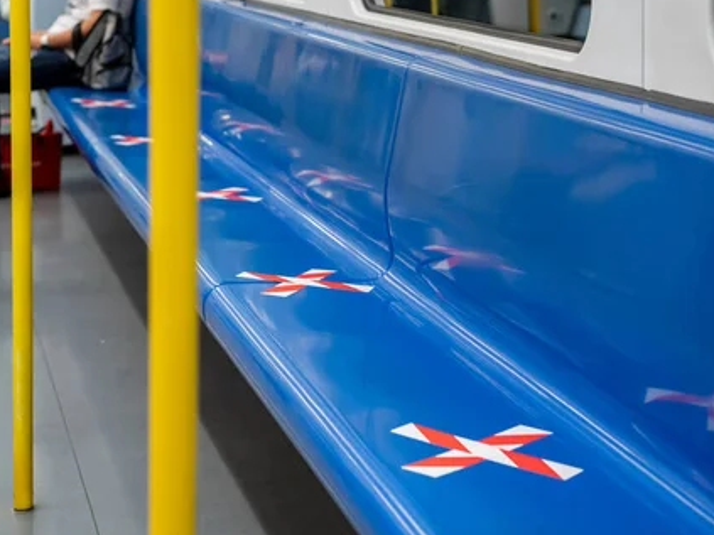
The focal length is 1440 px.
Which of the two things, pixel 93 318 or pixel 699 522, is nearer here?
pixel 699 522

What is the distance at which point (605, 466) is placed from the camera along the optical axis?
78.8 inches

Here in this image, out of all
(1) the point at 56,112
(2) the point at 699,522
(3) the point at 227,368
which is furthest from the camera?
(1) the point at 56,112

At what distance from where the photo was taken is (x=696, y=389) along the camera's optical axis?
1.94m

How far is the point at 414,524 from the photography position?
5.88 ft

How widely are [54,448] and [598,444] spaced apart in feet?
5.45

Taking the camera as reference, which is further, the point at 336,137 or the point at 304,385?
the point at 336,137

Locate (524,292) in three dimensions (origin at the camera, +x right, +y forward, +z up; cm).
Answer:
(29, 248, -4)

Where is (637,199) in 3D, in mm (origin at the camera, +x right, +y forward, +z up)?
(405, 2092, 98)

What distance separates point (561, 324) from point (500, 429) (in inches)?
10.3

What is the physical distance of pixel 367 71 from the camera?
3.45 metres

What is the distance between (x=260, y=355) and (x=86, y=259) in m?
2.91

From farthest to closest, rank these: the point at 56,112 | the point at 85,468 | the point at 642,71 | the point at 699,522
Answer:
the point at 56,112
the point at 85,468
the point at 642,71
the point at 699,522

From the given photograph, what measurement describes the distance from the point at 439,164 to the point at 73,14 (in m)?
3.97

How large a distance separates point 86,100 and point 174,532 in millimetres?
4715

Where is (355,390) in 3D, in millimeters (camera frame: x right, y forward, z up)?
(-3, 2317, -198)

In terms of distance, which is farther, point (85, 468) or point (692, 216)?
point (85, 468)

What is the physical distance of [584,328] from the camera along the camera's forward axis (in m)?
2.26

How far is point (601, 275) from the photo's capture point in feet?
7.23

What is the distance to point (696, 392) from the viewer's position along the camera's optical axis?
76.3 inches

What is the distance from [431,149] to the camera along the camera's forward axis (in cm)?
295

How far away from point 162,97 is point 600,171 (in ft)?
3.03

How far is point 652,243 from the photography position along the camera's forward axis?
2.05m
